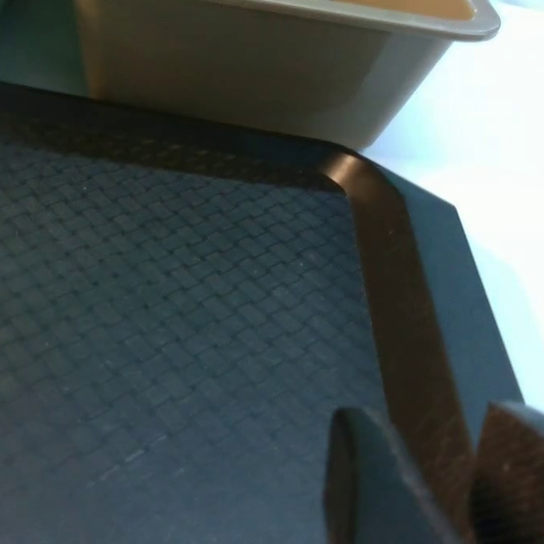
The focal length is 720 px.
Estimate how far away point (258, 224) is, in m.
0.332
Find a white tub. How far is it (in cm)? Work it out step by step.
Pixel: (263, 60)
Edge pixels: (83, 59), (438, 59)
Apparent size = 438 - 83 = 355 px
Actual size ≈ 17.5 cm
Depth = focal length * actual size / apparent size = 720 * 17.5 / 355 = 35.5 cm
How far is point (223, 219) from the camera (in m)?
0.331
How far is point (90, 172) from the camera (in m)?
0.344
